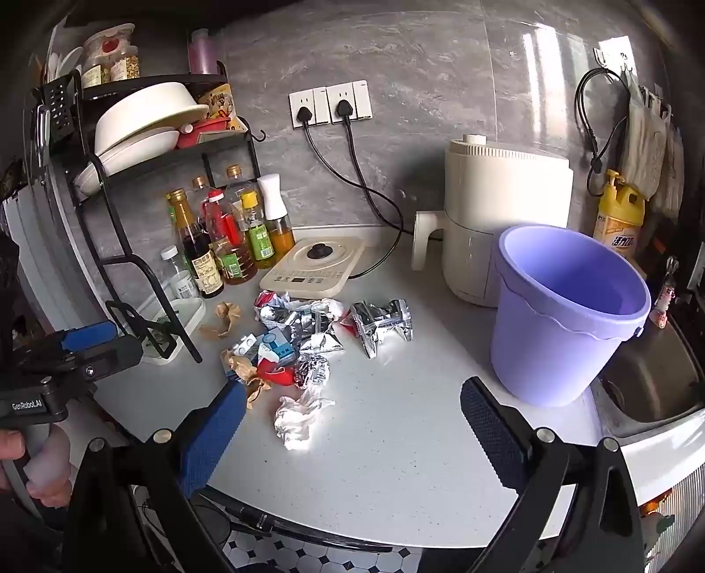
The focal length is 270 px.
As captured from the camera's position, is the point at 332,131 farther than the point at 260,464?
Yes

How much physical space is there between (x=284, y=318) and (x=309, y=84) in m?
0.497

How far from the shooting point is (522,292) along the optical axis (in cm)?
20.0

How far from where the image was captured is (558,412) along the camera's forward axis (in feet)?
0.794

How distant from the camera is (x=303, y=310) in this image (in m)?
0.389

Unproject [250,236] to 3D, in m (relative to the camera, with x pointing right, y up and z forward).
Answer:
(-0.234, 0.151, 0.577)

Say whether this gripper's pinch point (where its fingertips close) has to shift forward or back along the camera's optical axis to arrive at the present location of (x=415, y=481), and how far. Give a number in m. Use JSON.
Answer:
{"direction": "forward", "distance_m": 0.095}

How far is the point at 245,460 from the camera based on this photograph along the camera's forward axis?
25.8 centimetres

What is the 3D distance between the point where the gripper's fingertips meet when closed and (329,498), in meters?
0.185

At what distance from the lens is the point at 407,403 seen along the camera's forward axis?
0.303 meters

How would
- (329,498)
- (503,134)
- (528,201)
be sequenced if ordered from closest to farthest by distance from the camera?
(329,498) < (528,201) < (503,134)

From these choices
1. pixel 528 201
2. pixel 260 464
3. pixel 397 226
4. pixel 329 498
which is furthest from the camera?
pixel 397 226

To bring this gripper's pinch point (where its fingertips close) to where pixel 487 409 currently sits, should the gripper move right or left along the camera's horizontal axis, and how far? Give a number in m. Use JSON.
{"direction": "right", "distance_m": 0.048}

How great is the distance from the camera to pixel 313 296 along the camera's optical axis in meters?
0.472

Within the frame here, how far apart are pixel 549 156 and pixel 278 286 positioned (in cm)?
50.5

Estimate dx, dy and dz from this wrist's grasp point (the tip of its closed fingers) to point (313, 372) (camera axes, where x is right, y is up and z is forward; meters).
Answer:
(-0.048, -0.047, 0.188)

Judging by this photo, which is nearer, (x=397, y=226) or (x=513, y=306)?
(x=513, y=306)

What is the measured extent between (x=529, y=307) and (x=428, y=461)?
0.599ft

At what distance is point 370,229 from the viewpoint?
2.038 feet

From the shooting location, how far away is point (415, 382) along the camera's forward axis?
32.7cm

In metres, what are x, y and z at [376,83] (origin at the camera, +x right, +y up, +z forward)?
(0.048, 0.446, 0.416)

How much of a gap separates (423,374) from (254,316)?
1.045 ft

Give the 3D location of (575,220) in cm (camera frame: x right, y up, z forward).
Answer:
(53.4, 19.7, 46.3)

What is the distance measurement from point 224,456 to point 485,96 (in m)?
0.742

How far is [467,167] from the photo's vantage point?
1.008 ft

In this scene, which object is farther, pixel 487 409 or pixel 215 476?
pixel 215 476

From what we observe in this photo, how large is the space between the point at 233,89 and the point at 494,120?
1.974 feet
